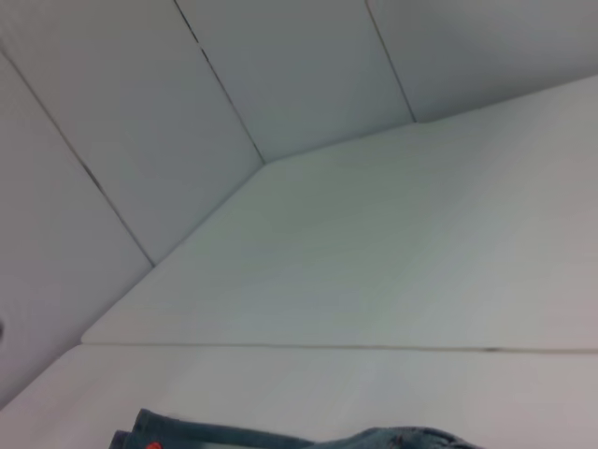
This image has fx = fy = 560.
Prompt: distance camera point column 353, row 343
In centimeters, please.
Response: 56.6 cm

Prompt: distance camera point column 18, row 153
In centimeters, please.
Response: 87.8 cm

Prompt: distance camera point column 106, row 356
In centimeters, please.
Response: 81.6 cm

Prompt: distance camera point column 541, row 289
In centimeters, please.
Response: 50.6 cm

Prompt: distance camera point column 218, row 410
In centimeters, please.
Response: 57.8 cm

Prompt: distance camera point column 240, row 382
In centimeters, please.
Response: 60.3 cm

